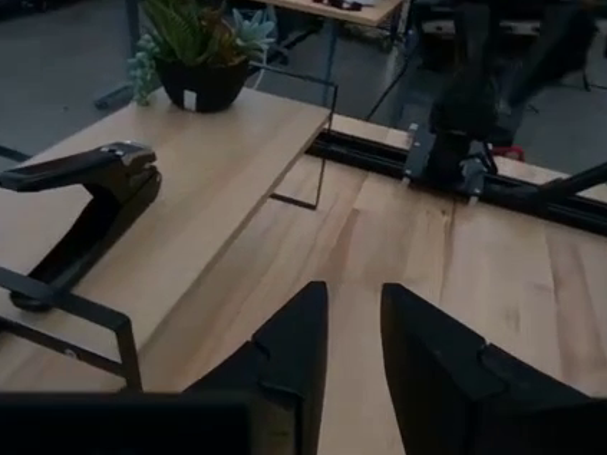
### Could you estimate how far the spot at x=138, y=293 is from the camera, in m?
0.296 m

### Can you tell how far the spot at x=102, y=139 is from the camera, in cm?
44.5 cm

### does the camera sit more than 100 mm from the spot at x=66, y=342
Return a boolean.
true

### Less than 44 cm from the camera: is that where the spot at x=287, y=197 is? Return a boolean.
false

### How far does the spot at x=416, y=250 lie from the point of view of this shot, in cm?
61.7 cm

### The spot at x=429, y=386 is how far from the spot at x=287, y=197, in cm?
61.6 cm

